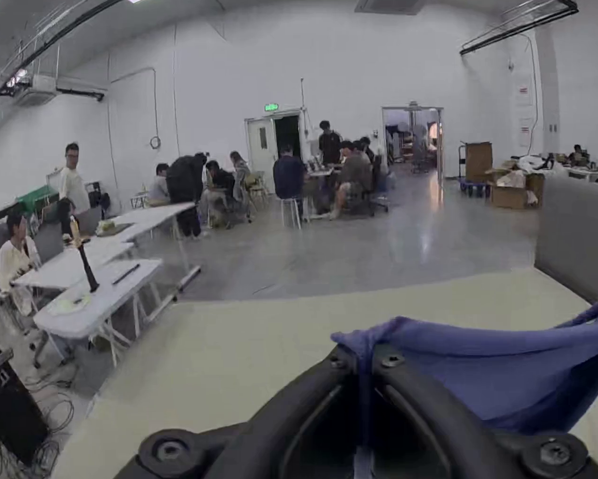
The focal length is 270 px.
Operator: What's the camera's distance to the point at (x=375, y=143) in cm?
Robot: 629
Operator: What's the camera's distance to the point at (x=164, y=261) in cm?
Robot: 336
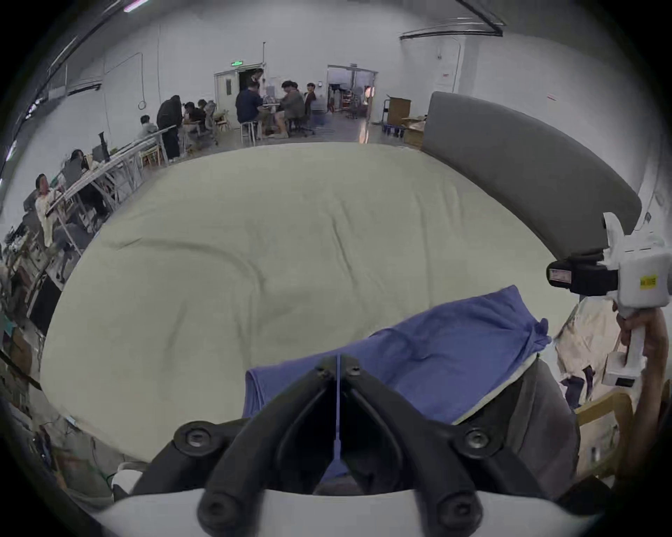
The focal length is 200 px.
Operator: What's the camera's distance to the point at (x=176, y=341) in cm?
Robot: 25
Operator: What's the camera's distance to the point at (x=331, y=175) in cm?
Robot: 72
